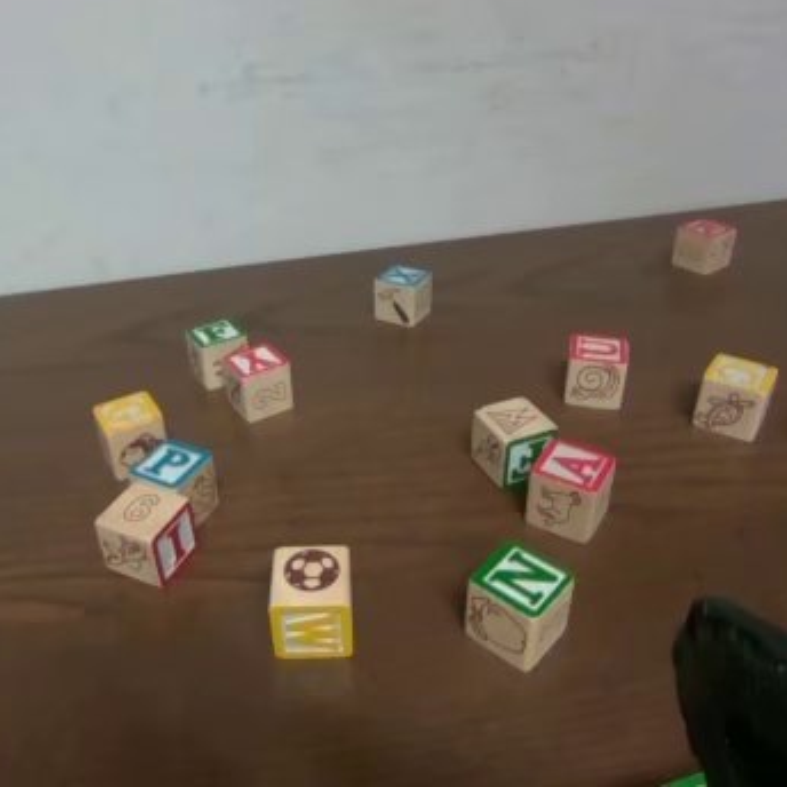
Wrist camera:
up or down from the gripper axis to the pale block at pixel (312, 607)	Down
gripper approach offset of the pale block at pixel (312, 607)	13.4 cm
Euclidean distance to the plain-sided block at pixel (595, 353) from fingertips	35.0 cm
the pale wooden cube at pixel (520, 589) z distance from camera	27.0 cm
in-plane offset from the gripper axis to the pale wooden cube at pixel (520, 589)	Right by 7.7 cm and down by 11.6 cm
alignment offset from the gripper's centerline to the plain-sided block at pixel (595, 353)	Right by 15.6 cm and down by 9.5 cm
